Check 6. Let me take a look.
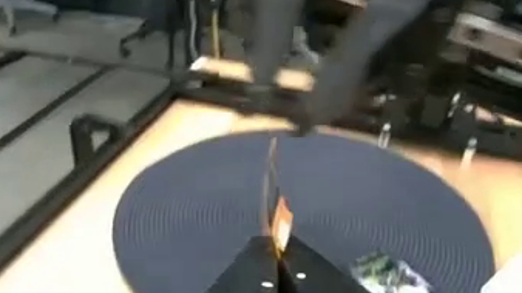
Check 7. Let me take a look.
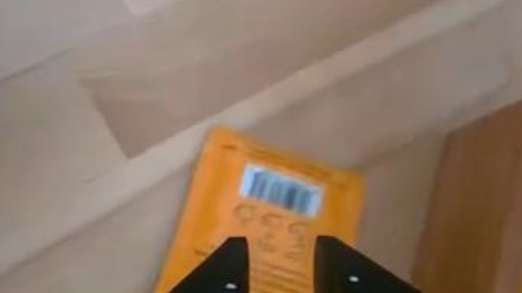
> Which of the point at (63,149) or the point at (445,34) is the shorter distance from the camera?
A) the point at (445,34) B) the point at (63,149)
B
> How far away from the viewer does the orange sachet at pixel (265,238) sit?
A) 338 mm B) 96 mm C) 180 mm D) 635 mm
C
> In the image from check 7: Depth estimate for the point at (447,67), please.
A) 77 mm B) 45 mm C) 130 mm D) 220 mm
D
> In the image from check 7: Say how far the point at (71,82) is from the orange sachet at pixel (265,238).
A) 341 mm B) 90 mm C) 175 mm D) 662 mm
B
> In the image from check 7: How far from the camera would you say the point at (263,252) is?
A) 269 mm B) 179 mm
B
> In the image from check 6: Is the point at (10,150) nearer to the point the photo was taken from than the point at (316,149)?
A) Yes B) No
B
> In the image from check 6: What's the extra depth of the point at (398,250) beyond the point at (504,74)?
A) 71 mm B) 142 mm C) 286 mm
C
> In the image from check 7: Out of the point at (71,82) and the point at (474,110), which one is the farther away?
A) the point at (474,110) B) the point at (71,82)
A
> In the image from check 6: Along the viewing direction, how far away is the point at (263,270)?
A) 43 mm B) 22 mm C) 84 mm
C
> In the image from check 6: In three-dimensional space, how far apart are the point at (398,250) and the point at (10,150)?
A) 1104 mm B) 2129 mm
B
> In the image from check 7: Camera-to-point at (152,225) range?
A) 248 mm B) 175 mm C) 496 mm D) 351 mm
B
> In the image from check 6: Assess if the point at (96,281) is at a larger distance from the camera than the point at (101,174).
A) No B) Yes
A
